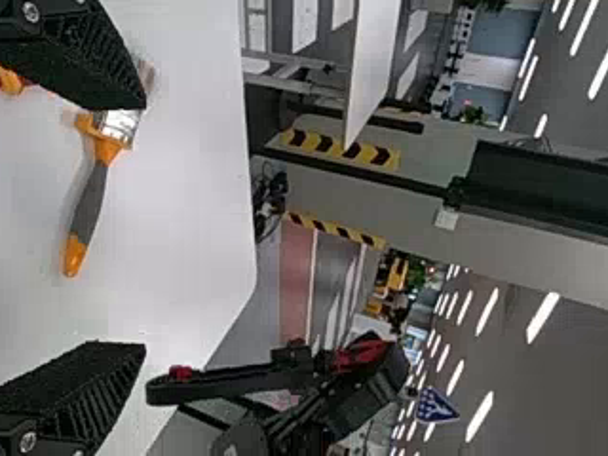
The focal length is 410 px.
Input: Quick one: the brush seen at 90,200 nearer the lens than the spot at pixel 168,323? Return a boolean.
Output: True
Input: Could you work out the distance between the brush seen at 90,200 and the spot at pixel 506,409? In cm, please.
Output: 646.6 cm.
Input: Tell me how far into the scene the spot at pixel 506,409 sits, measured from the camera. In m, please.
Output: 5.584 m.
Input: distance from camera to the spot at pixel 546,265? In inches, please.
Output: 99.7 in.
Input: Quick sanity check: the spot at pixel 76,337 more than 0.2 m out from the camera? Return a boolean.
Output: True
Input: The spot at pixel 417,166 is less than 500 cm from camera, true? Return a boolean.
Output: True
